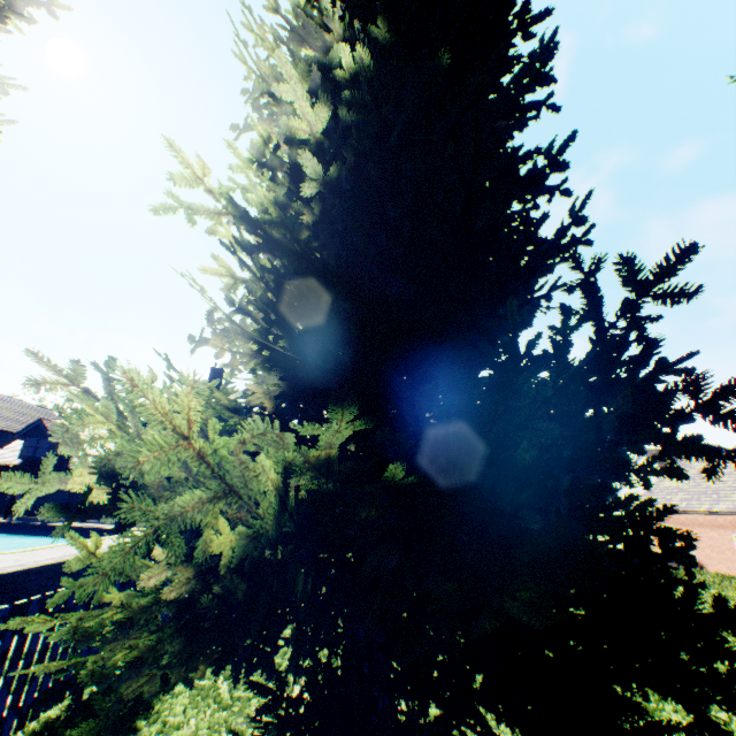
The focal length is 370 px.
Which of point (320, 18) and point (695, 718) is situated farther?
point (320, 18)

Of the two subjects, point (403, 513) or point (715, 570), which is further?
point (715, 570)

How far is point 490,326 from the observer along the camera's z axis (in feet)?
11.0

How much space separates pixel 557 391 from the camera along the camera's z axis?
68.1 inches

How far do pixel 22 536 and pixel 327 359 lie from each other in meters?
29.0

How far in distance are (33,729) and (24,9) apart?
883 cm

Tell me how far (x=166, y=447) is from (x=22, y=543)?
98.0 ft

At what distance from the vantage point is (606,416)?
70.7 inches

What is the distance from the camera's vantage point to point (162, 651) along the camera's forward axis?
2068 millimetres

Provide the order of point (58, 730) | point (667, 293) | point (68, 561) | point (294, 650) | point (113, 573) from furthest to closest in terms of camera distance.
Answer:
point (58, 730)
point (68, 561)
point (667, 293)
point (294, 650)
point (113, 573)

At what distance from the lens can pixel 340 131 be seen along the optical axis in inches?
112

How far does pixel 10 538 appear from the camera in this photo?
70.9 ft

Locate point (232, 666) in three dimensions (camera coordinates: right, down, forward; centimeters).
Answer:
(-76, 168, 207)

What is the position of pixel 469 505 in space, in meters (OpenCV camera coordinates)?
(0.64, 0.86, 2.31)

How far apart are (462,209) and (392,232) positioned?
0.56 meters

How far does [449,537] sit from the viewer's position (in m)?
2.02

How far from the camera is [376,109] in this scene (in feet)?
8.29

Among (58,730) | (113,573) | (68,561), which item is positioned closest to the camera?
(113,573)

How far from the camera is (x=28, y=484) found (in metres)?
1.87

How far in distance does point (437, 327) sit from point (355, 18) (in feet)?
12.5

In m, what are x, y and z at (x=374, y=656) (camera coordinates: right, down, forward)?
(0.05, 2.20, 2.81)

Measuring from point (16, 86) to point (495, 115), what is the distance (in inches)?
253

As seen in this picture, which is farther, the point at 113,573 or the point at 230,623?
the point at 230,623
